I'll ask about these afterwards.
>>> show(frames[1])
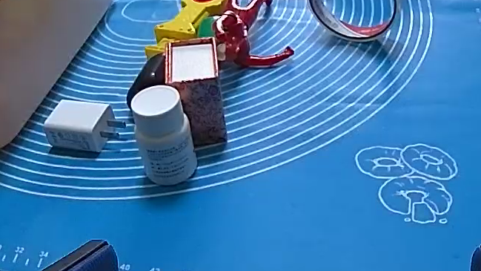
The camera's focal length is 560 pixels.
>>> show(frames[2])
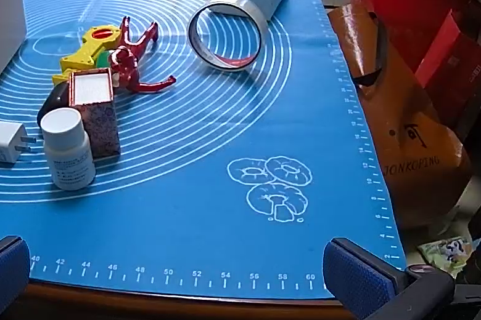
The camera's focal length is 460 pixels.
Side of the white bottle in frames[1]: left.
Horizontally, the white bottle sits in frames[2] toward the left.
